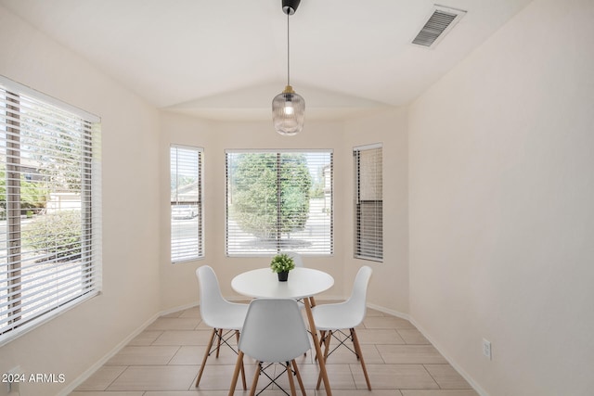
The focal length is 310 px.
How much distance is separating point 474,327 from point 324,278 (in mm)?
1182

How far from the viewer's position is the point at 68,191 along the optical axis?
235cm

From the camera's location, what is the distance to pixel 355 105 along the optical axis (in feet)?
11.8

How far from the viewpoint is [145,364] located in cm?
262

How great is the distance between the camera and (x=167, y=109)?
145 inches

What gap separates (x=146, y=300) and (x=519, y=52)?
3946mm

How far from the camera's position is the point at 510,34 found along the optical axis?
193 centimetres

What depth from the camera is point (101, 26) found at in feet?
6.84

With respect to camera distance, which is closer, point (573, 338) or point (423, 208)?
point (573, 338)

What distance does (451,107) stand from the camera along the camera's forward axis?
2.66 metres

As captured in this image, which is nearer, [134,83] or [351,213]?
[134,83]

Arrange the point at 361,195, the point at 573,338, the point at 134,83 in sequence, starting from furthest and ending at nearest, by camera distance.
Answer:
the point at 361,195 > the point at 134,83 > the point at 573,338

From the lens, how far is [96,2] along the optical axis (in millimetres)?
1857

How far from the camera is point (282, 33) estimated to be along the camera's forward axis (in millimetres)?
2559

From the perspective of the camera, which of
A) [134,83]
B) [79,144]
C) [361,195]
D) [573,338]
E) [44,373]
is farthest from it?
[361,195]

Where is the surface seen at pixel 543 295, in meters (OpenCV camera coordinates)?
(1.35, 0.54, 1.69)

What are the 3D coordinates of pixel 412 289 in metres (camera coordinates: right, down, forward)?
(1.31, 1.04, 3.48)

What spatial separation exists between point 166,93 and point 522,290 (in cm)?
354

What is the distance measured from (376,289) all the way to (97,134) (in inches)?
135

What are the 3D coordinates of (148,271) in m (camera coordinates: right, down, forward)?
(-1.67, 0.83, 3.47)

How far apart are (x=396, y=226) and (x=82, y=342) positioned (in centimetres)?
324

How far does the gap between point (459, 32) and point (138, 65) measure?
2565mm

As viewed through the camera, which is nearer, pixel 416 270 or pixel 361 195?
pixel 416 270
